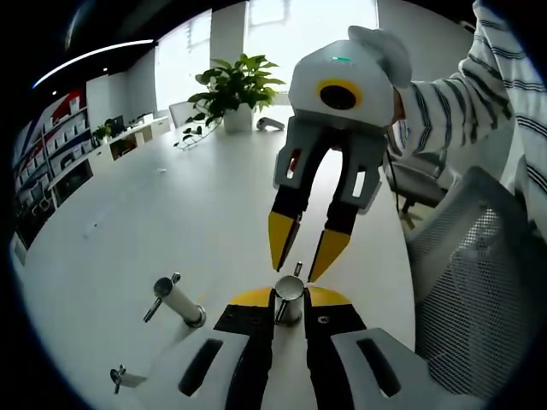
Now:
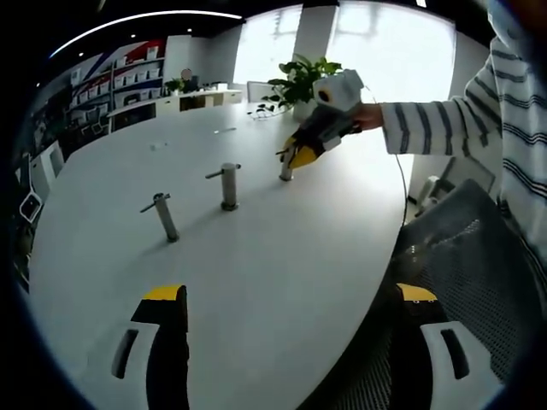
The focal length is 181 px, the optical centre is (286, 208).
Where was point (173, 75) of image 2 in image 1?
[99, 122]
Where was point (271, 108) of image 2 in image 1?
[198, 131]
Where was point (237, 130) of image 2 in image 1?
[170, 171]
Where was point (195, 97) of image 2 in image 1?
[125, 138]
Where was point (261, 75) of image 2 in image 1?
[183, 94]
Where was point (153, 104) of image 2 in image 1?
[86, 160]
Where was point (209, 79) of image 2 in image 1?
[134, 115]
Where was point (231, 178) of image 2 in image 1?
[179, 301]
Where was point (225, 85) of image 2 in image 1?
[150, 116]
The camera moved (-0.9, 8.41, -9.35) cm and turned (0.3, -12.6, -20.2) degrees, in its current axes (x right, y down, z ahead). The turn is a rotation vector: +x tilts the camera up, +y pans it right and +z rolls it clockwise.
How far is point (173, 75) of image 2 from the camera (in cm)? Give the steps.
Same point in image 1: (99, 122)
Lens distortion: too large to triangulate
Depth by eye ≈ 305.8 cm
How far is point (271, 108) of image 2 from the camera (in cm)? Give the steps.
Same point in image 1: (198, 131)
Lens distortion: too large to triangulate
Depth by eye ≈ 67.6 cm
